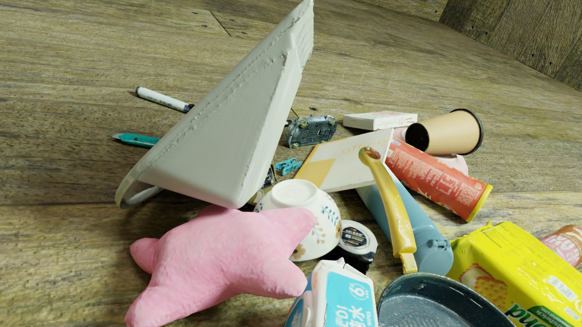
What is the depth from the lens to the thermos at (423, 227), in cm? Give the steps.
Edge pixels: (372, 184), (446, 274)
Actual span across the line of sight ≈ 16.5 cm
Span in the image = √((446 − 372)² + (274 − 184)²) = 117 px
Focal length ≈ 420 px
Depth = focal length × actual span / span in the image = 420 × 16.5 / 117 = 59.2 cm
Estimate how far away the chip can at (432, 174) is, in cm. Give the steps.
Edge pixels: (386, 156), (482, 205)
Actual span across the line of sight ≈ 18.7 cm
Span in the image = √((482 − 386)² + (205 − 156)²) = 108 px
Depth = focal length × actual span / span in the image = 420 × 18.7 / 108 = 72.7 cm
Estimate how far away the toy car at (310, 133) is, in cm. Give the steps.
Edge pixels: (284, 135), (337, 125)
Actual span across the line of sight ≈ 9.8 cm
Span in the image = √((337 − 284)² + (135 − 125)²) = 54 px
Depth = focal length × actual span / span in the image = 420 × 9.8 / 54 = 76.2 cm
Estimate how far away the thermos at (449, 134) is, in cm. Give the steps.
Edge pixels: (405, 132), (483, 132)
Actual span across the line of sight ≈ 14.7 cm
Span in the image = 483 − 405 = 78 px
Depth = focal length × actual span / span in the image = 420 × 14.7 / 78 = 79.2 cm
